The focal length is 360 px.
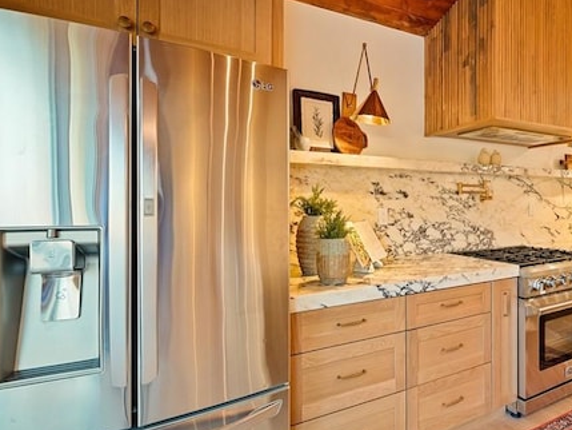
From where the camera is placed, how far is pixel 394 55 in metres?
2.38

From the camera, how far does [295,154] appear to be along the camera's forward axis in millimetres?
1938

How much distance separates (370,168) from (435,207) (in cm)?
60

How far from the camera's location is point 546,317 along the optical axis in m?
1.95

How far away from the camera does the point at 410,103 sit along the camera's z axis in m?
2.44

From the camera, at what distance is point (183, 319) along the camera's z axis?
1.15 metres

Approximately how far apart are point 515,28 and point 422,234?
142 cm

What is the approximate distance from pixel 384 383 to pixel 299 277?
2.15 feet

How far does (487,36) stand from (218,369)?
2.29 meters

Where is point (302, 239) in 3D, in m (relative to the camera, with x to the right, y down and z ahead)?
(0.10, 0.13, 1.87)

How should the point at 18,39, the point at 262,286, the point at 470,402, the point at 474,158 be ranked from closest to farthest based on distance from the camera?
the point at 18,39, the point at 262,286, the point at 470,402, the point at 474,158

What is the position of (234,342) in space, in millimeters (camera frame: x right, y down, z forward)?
(-159, 418, 1218)

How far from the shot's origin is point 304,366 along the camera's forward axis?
4.82ft

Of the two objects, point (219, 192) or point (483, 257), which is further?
point (483, 257)

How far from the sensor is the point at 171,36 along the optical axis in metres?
1.34

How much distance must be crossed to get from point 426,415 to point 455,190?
1534 mm

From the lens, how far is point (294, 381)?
4.78ft

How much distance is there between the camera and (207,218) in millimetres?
1173

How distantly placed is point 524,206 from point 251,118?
2.63 meters

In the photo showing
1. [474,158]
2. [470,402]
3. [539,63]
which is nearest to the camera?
[470,402]

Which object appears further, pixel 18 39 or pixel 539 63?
pixel 539 63

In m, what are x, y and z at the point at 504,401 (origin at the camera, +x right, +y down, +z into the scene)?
(1.26, 1.07, 1.89)

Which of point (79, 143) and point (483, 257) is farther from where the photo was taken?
point (483, 257)
